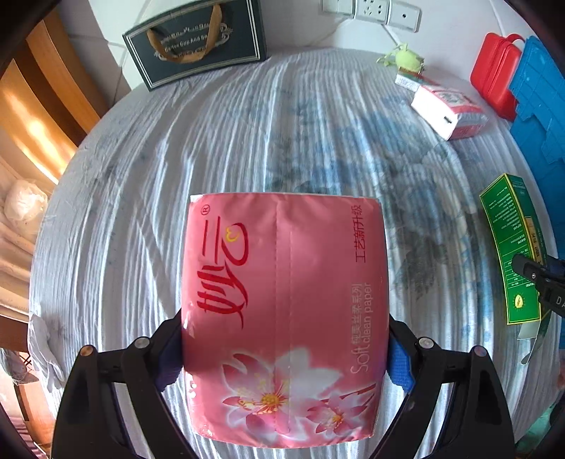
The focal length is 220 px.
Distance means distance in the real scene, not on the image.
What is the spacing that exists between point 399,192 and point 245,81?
30.2cm

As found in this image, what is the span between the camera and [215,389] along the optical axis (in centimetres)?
7.1

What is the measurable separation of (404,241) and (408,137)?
15.0cm

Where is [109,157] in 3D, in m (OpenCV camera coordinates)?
(-0.299, -0.141, 0.269)

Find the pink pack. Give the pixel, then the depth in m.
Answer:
[282, 317], 0.078 m

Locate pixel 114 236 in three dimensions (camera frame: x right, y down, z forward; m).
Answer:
(-0.198, -0.003, 0.203)

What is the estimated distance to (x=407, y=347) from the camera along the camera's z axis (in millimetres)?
69

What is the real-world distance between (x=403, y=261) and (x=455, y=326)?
8.4cm

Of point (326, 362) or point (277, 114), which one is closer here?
point (326, 362)

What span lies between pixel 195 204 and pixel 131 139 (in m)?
0.32

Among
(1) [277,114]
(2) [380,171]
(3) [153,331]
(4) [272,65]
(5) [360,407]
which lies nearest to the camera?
(5) [360,407]

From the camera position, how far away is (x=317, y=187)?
19.8 cm

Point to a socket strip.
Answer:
(371,11)

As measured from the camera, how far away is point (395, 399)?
120 mm

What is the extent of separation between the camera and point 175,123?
0.877 feet

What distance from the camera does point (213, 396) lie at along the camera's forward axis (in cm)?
7.0

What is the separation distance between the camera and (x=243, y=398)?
70 mm

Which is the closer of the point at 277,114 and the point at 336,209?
the point at 336,209

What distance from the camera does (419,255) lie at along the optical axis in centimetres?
16.4
